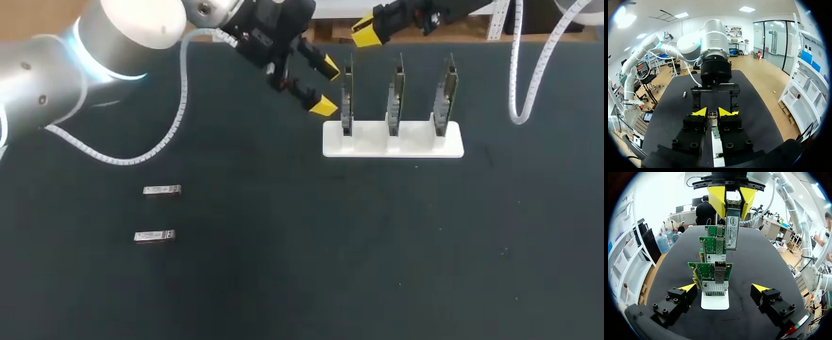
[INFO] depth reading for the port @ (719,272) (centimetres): 10.0
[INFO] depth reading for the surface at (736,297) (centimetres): 19.8
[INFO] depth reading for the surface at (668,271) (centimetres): 25.3
